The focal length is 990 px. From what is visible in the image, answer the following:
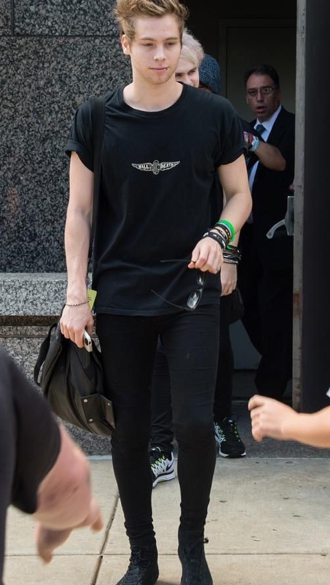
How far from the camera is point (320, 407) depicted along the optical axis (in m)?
4.79

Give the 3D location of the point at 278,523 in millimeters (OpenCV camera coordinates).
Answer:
(440, 895, 3811)

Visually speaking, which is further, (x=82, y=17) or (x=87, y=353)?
(x=82, y=17)

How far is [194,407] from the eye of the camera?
3.00 m

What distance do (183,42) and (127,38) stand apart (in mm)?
828

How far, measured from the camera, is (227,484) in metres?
4.31

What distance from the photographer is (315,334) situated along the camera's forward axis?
15.4 feet

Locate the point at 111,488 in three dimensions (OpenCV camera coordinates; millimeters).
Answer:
(-233, 855, 4275)

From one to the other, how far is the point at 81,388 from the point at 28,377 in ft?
6.16

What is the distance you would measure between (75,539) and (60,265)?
1.96m

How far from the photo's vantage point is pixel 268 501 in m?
4.07

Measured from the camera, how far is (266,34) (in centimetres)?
658

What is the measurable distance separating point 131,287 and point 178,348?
240mm

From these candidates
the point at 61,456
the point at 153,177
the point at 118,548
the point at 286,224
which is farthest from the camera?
the point at 286,224

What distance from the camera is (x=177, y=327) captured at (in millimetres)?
3048

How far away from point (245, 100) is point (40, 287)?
2.55 meters

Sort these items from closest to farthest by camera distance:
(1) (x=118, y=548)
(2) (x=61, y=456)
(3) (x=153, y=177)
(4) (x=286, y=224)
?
(2) (x=61, y=456)
(3) (x=153, y=177)
(1) (x=118, y=548)
(4) (x=286, y=224)

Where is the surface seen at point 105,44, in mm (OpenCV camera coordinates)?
(-304, -1267, 5035)

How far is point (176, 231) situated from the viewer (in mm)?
3039

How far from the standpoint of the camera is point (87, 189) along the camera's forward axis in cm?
309

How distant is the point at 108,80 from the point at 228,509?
2.31 meters

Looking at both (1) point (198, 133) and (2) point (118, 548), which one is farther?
(2) point (118, 548)

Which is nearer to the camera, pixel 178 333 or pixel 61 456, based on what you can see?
pixel 61 456
